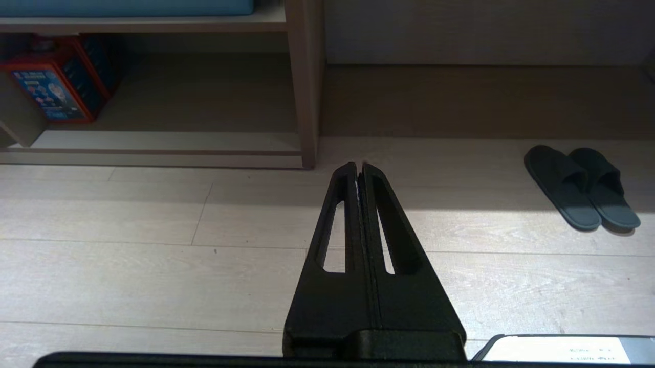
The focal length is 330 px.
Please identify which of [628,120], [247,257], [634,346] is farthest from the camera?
[628,120]

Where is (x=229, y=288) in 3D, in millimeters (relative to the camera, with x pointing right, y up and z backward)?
(-228, -230, -751)

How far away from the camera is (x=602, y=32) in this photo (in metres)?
1.12

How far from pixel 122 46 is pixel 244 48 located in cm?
44.6

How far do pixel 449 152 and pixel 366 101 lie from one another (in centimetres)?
32.8

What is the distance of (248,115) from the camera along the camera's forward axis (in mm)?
991

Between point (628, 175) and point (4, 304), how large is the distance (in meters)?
1.59

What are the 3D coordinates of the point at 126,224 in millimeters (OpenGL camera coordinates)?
(-532, -98, -859)

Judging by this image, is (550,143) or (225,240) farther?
(550,143)

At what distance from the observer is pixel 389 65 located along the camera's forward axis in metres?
1.24

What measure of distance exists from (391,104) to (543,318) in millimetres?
737

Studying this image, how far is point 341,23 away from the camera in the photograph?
3.747 ft

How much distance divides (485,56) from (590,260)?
77.5 cm

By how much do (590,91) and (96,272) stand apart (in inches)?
62.04

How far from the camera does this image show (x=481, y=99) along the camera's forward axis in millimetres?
1117

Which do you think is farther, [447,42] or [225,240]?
[447,42]

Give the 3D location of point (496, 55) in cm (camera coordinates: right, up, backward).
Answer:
(60.0, 47.3, -119.8)

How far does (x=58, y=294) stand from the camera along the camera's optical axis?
0.75 m

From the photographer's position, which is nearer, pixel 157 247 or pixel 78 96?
pixel 157 247

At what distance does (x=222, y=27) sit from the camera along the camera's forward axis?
0.64 m

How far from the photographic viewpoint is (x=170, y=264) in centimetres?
78.8

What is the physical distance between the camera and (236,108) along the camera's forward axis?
101.1 cm

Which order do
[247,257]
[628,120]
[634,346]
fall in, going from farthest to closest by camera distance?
1. [628,120]
2. [247,257]
3. [634,346]
